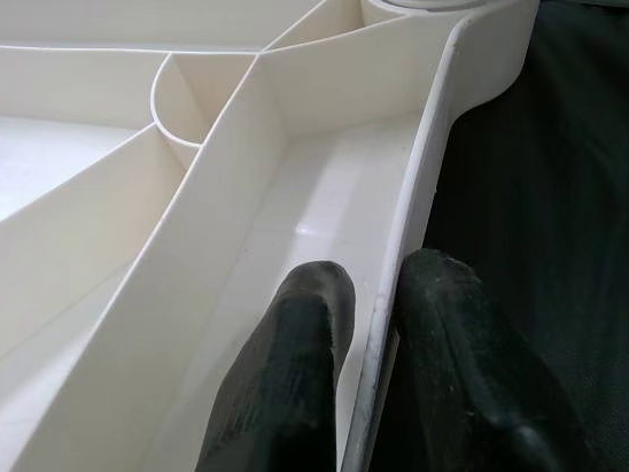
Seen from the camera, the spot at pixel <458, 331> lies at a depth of 2.5 in.
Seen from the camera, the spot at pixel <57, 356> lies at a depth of 6.2 in.
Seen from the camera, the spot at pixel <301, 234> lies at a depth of 6.4 in.
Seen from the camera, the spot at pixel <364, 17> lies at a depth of 7.4 in.
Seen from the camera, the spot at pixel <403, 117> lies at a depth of 7.2 in.
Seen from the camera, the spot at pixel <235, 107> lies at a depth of 6.3 in.
